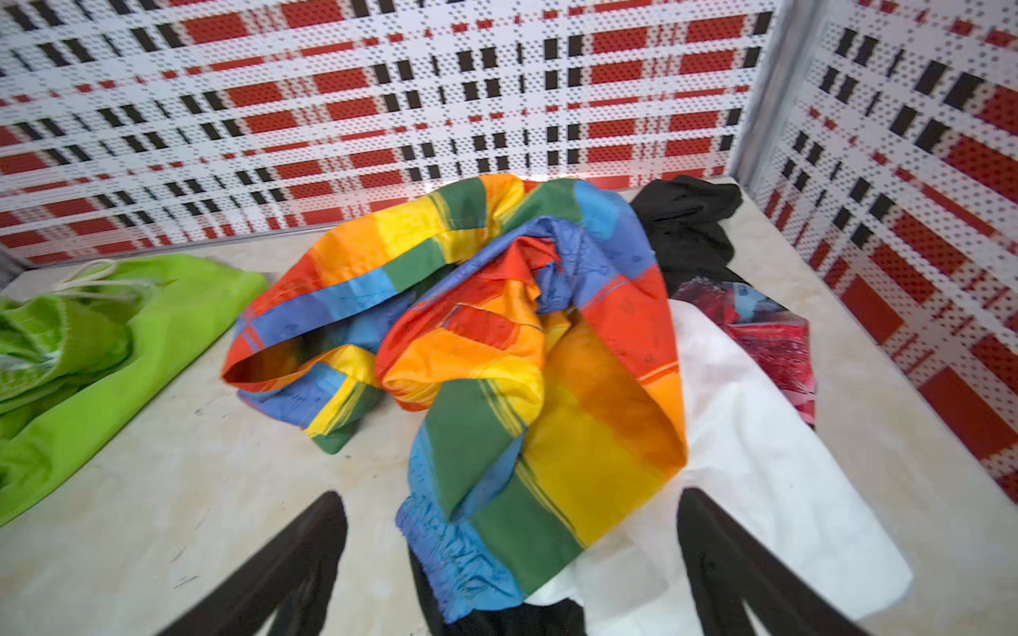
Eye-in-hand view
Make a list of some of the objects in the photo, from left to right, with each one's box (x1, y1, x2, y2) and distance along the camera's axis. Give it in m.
1. rainbow striped cloth: [223, 175, 687, 622]; 0.221 m
2. white cloth: [528, 301, 912, 636]; 0.211 m
3. black cloth: [631, 175, 745, 296]; 0.421 m
4. red patterned cloth: [671, 277, 815, 428]; 0.267 m

